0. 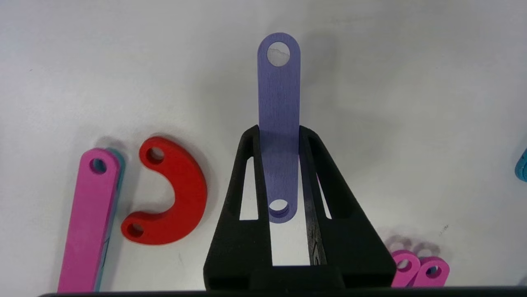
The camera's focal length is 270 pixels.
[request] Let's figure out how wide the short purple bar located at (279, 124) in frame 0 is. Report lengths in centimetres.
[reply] 1.9cm.
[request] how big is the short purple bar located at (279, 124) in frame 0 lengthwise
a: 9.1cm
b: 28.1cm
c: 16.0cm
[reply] a: 9.1cm
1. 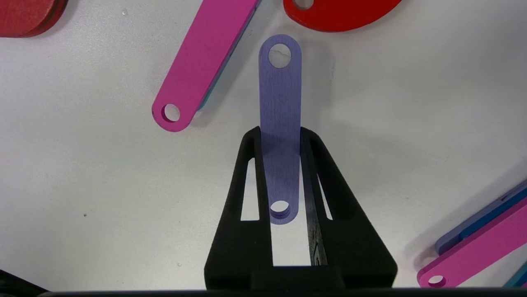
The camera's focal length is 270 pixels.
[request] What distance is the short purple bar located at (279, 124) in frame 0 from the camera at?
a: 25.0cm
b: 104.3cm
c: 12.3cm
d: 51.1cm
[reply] c: 12.3cm
